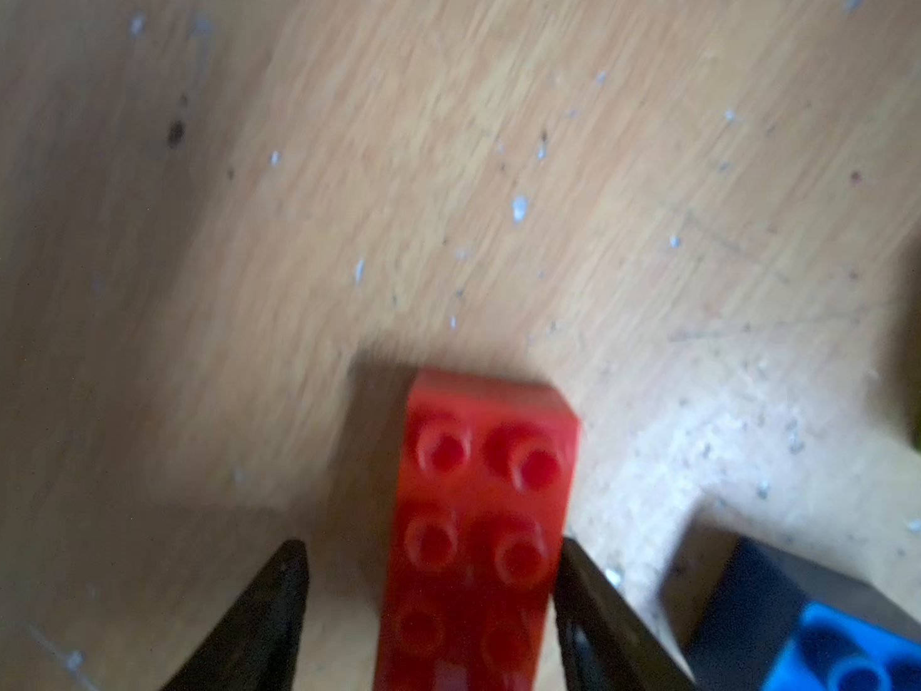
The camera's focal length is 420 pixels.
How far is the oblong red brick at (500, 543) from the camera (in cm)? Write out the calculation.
True size ≈ 3.1 cm
Edges: (391, 529), (560, 551)
Apparent size = √((560 - 391)² + (551 - 529)²) = 170 px
Depth = focal length × true size / apparent size = 420 × 3.1 / 170 = 7.7 cm
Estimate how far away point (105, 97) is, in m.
0.091
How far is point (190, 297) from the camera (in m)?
0.095
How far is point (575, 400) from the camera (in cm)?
9.2
